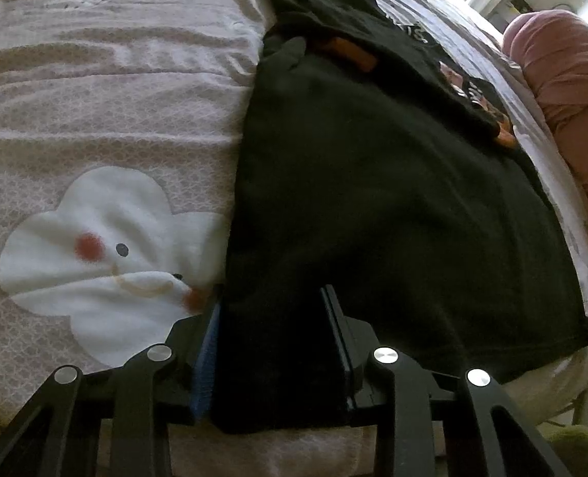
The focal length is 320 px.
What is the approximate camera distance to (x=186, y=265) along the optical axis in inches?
4.29

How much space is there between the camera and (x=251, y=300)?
0.357ft

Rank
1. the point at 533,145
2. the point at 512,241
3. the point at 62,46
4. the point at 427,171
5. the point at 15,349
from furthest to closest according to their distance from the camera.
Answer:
the point at 533,145, the point at 512,241, the point at 427,171, the point at 62,46, the point at 15,349

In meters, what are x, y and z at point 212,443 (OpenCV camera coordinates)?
(-0.027, 0.072, 0.091)

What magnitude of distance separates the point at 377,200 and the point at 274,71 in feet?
0.306

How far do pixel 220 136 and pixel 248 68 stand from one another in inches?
2.78

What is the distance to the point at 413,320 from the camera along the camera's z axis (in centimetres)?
13.9

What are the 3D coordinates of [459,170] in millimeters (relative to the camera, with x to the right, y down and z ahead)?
(133, -53, 225)

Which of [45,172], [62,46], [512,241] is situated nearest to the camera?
[45,172]

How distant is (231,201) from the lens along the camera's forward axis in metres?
0.129

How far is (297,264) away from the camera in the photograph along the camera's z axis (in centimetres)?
12.2

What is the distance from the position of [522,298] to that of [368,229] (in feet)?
0.531

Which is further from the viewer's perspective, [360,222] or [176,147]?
[360,222]

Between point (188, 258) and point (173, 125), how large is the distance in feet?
0.208

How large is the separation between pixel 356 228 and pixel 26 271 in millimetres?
134

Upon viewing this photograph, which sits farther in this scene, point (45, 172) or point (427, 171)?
point (427, 171)

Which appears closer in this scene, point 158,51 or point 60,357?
point 60,357

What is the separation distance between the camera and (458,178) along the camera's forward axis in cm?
21.7

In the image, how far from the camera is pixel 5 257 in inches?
2.90

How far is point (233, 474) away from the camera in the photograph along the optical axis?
0.092 m

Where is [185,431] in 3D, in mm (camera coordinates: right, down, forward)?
(-35, 66, 89)

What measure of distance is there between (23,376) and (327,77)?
228mm

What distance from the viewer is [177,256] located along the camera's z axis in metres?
0.109
